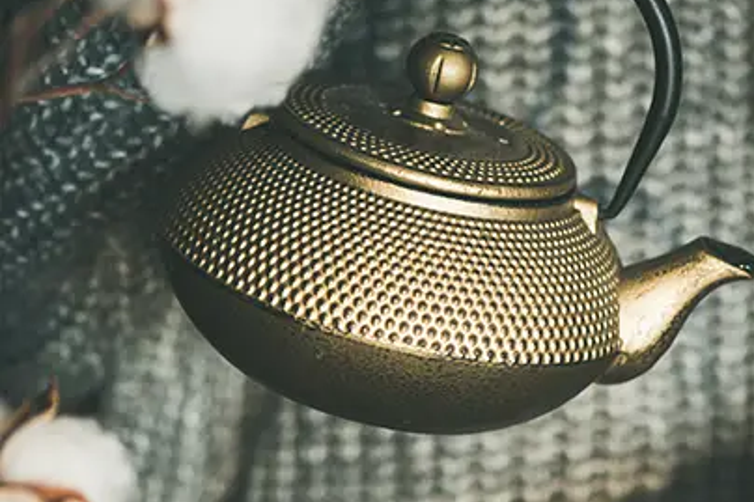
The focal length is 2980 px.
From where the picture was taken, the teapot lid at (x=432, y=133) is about 93 centimeters away.
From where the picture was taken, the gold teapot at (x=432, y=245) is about 90 centimeters away.
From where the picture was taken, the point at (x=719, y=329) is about 124 centimeters away.
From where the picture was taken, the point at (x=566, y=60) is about 122 centimeters away.
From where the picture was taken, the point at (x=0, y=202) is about 110 centimeters away.
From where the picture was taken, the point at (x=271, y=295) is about 90 centimeters away.
